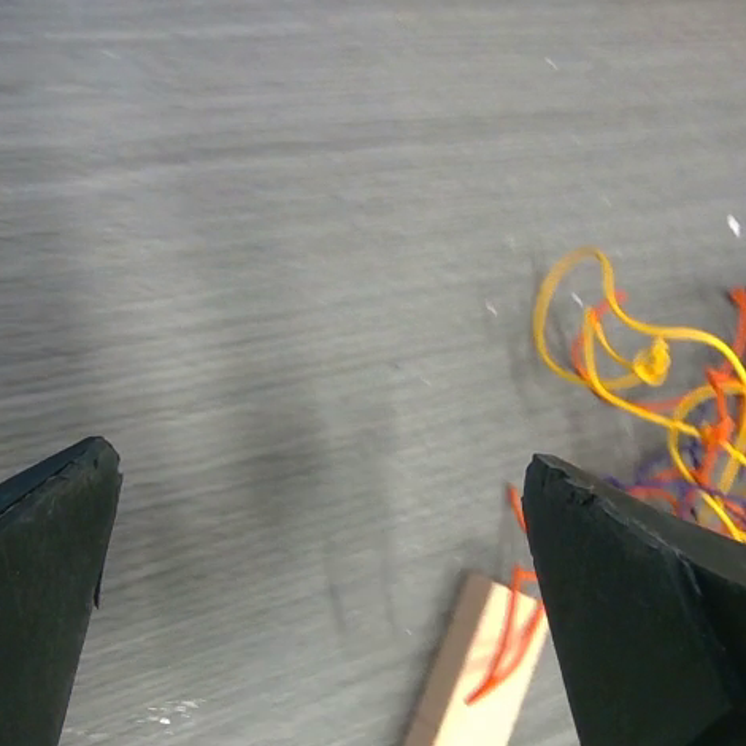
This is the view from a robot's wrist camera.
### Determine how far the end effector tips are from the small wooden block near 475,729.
around 10.5 cm

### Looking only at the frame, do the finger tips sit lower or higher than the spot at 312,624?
higher

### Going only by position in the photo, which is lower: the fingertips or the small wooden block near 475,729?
the small wooden block near 475,729

